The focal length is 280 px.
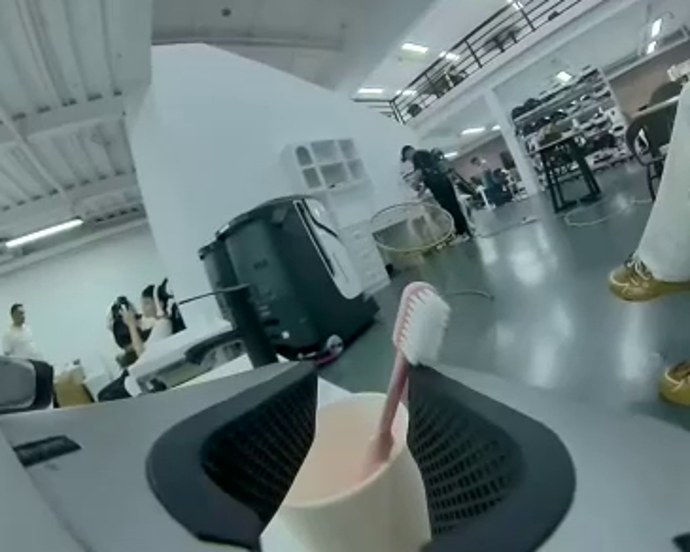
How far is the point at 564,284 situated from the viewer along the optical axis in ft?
4.105

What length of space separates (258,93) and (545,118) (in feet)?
15.937

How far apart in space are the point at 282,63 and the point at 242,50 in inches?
42.26

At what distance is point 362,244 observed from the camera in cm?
301.2

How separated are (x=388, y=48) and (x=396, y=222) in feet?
15.953

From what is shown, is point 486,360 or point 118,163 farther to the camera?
point 118,163

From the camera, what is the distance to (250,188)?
274.2cm

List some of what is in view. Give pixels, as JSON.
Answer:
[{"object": "pink cup", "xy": [348, 513]}]

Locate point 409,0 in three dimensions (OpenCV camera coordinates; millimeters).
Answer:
(1301, -5756, 4210)

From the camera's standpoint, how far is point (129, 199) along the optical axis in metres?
3.806

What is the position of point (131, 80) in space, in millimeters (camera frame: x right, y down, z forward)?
(-1622, -1343, 1526)

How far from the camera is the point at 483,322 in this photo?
4.483 feet

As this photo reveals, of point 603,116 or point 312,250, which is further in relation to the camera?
point 603,116

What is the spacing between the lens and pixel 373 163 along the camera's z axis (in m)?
3.623

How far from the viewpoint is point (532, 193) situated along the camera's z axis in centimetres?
447.8

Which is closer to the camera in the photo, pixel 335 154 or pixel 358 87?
pixel 335 154

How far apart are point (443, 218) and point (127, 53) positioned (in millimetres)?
3841

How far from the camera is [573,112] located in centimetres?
350.7
